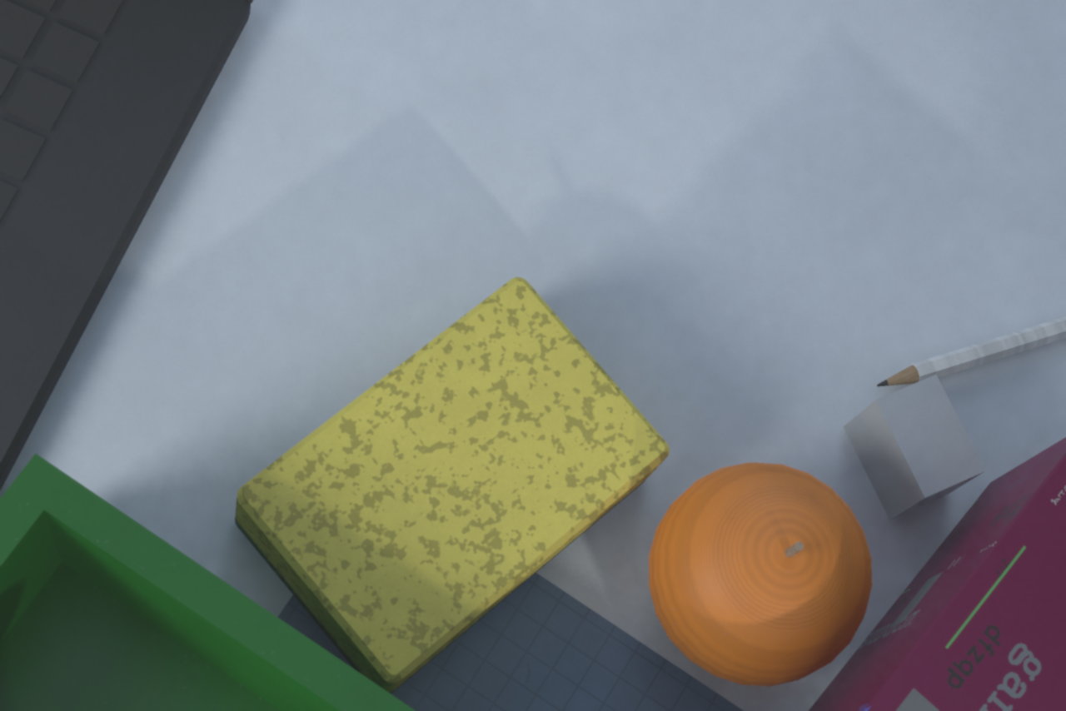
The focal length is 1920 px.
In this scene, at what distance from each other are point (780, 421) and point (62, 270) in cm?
23.7

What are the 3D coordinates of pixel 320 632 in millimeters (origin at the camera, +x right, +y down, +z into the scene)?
(-66, 85, 593)

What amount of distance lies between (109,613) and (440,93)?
0.676ft

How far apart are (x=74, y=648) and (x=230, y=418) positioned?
8.6cm

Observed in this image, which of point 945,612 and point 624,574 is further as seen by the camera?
point 624,574

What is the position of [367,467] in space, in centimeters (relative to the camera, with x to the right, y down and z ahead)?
(-4.9, 3.3, 57.4)

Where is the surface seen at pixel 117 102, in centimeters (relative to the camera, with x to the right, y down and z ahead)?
(-13.4, -8.2, 62.1)

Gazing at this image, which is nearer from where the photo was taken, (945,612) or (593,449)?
(945,612)

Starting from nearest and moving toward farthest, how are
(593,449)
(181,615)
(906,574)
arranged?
1. (181,615)
2. (593,449)
3. (906,574)

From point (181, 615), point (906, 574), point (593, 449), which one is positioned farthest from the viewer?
point (906, 574)

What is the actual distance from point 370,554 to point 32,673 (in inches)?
4.21

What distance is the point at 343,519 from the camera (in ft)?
1.86

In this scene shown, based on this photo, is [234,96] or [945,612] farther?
[234,96]

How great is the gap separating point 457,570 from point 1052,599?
6.79 inches

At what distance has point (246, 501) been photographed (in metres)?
0.56

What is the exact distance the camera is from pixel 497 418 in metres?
0.58

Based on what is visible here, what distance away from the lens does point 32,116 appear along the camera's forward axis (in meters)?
0.61

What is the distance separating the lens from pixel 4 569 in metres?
0.52

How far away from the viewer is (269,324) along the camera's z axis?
0.62m

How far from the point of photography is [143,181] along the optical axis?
614mm

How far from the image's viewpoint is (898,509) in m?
0.63

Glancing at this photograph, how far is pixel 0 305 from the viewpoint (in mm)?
595

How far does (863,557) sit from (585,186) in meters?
0.16
